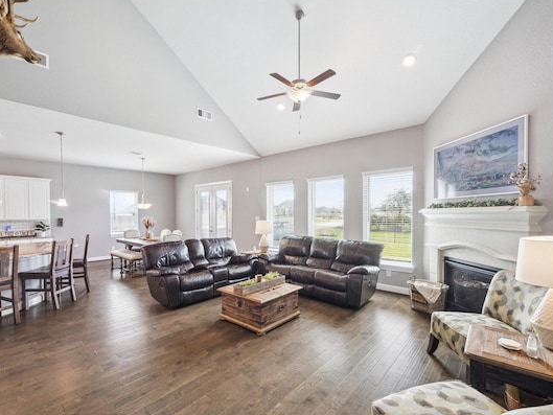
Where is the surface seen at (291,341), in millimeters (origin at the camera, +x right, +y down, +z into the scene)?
(161, 1569, 2947)

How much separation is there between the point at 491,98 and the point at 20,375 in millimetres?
5799

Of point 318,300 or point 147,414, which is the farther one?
point 318,300

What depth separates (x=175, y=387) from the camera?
2.12 metres

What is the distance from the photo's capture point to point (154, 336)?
3.00 metres

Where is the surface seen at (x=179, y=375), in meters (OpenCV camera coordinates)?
(-0.90, 1.55, 2.27)

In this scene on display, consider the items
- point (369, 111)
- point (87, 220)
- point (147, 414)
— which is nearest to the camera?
point (147, 414)

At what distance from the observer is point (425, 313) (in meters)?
3.76

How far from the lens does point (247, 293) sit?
3339 mm

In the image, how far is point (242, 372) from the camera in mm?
2339

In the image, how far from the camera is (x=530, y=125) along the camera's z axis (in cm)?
272

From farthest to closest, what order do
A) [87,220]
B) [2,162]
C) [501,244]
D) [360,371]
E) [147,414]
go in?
[87,220] > [2,162] > [501,244] > [360,371] > [147,414]

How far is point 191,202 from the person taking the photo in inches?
356

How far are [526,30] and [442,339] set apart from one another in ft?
10.6

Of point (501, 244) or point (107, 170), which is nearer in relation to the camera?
point (501, 244)

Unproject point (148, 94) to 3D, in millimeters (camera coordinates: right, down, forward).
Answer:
(-2322, -2035, 4528)

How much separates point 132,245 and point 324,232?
16.4ft

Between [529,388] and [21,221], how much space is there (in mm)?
9477

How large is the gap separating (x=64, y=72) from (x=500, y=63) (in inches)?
225

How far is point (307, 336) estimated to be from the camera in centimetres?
308

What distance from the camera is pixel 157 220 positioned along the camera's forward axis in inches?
362

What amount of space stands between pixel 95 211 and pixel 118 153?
2.85m

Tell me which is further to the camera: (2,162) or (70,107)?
(2,162)
